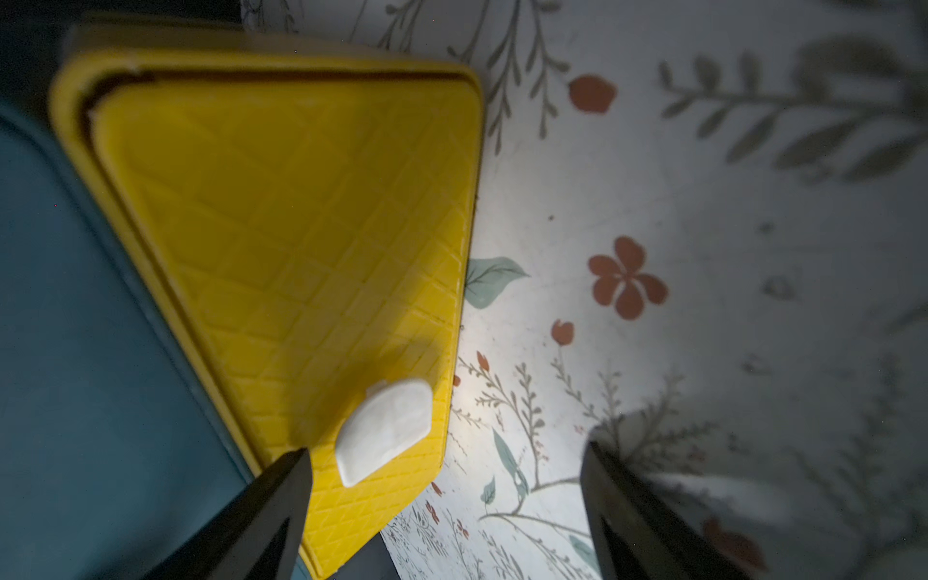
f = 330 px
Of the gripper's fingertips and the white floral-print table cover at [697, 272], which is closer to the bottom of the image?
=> The gripper's fingertips
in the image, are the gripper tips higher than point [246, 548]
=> Yes
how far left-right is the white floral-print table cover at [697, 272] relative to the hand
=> Right by 0.044 m
